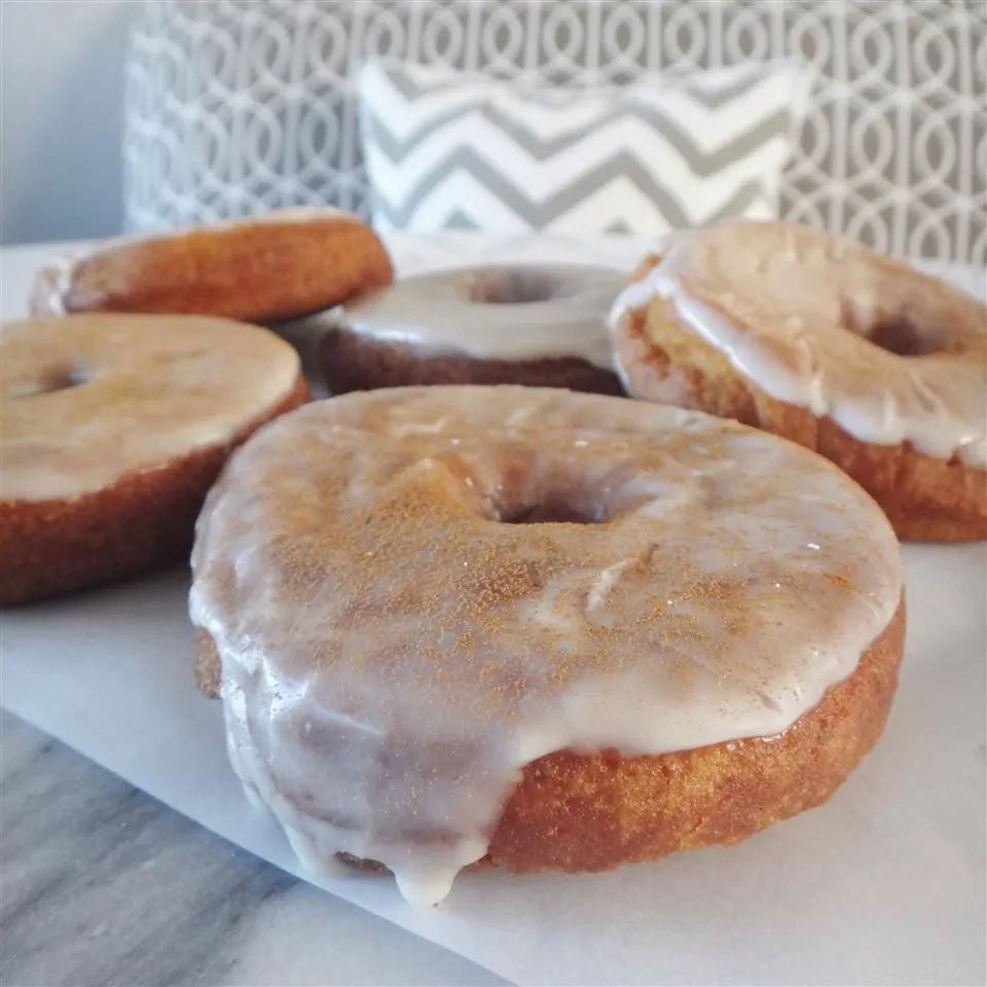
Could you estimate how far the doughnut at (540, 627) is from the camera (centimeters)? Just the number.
19.6

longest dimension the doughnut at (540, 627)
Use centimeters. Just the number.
8.8

